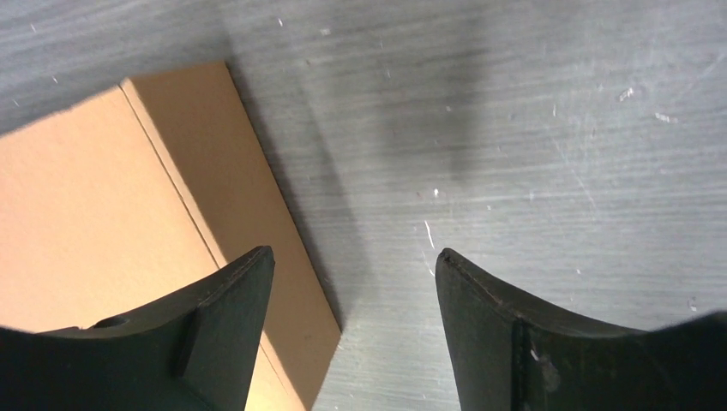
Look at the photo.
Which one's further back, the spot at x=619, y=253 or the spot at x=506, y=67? spot at x=619, y=253
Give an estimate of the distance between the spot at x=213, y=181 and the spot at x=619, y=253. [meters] 0.191
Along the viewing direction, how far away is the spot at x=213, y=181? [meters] 0.162
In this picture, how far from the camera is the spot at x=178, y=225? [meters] 0.157
